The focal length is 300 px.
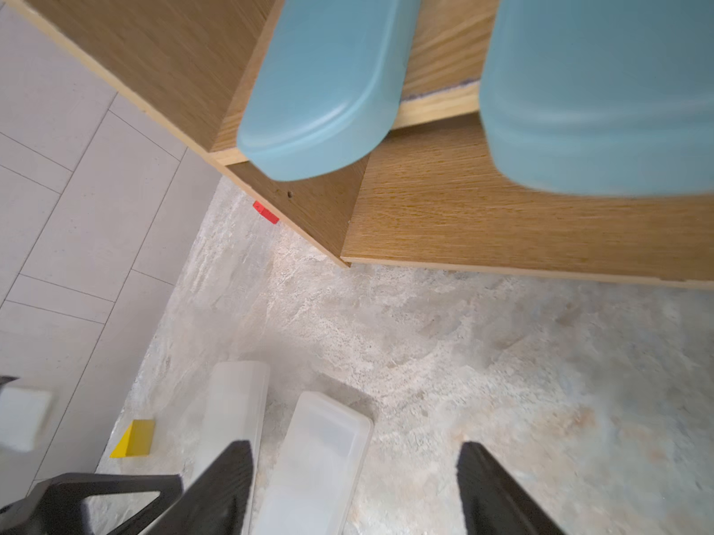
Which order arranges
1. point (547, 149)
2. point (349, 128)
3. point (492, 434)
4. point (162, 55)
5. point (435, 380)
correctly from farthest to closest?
point (435, 380)
point (492, 434)
point (162, 55)
point (349, 128)
point (547, 149)

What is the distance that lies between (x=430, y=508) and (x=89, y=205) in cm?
63.8

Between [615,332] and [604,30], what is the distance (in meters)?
0.20

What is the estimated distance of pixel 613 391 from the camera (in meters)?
0.19

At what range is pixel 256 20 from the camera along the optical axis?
0.22 meters

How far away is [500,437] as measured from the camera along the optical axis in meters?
0.21

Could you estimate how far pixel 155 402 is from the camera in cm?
44.1

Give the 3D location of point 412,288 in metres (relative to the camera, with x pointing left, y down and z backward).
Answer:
(-0.052, 0.019, -0.286)

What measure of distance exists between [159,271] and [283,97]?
59.0 cm

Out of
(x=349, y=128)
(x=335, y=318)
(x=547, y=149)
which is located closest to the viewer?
(x=547, y=149)

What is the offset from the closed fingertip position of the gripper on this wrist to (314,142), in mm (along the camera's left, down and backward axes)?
(16, -98, -21)

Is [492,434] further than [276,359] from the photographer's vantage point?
No

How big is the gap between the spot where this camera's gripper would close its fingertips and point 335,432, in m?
0.19

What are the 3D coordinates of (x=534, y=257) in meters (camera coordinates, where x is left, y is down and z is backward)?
(-0.127, -0.007, -0.216)

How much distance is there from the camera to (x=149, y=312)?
1.893 ft

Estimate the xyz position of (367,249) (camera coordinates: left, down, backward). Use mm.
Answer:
(-11, -16, -301)

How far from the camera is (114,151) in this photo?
52.9cm

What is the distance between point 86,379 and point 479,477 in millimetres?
669

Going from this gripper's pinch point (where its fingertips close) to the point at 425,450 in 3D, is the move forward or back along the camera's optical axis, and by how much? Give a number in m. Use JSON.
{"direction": "forward", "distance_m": 0.137}

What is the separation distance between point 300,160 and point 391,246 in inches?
6.76

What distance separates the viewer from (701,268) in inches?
6.65

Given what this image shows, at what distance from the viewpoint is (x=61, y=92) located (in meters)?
0.47

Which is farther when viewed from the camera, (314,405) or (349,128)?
(314,405)

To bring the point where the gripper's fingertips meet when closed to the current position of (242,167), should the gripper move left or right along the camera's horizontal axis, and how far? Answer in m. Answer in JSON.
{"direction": "left", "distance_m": 0.083}

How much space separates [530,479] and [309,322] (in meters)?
0.23

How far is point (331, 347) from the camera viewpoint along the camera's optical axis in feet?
1.02

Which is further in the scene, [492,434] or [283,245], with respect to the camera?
[283,245]
